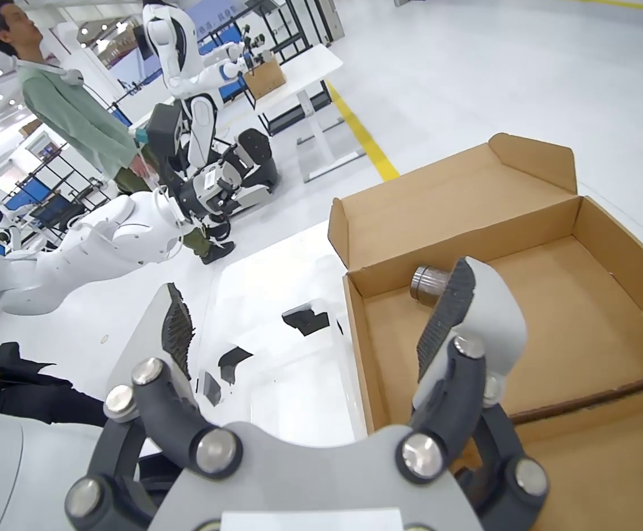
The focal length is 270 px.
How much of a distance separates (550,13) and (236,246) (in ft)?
10.097

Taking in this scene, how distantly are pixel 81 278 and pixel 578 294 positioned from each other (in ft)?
2.417

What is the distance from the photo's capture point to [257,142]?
0.419m

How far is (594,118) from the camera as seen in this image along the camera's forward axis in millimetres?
1128

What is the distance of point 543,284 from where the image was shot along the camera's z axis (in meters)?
0.321

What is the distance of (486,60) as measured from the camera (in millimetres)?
1893

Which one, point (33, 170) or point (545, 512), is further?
point (33, 170)

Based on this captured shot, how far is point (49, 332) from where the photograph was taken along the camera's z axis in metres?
2.296

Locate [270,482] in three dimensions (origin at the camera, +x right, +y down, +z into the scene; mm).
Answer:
(-10, 43, 52)

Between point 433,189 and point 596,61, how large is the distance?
190.0cm

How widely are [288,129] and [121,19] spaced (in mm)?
4380

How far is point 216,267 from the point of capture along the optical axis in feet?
5.846

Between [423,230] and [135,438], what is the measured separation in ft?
1.286

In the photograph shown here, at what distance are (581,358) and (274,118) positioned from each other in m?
3.639

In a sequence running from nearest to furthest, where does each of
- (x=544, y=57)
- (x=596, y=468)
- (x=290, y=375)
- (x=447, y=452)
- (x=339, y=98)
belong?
(x=447, y=452)
(x=596, y=468)
(x=290, y=375)
(x=544, y=57)
(x=339, y=98)

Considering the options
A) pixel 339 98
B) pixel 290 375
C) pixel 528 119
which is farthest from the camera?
pixel 339 98

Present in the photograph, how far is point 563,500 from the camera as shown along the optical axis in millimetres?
204

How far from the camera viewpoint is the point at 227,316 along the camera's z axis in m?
0.546

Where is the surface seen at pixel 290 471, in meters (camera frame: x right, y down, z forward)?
(-0.007, 0.042, 0.054)

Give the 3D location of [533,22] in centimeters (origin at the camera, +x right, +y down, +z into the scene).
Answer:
(168.7, -193.9, 192.5)

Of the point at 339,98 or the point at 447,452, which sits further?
the point at 339,98

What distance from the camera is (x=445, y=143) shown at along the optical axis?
60.17 inches

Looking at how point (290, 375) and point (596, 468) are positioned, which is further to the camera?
point (290, 375)
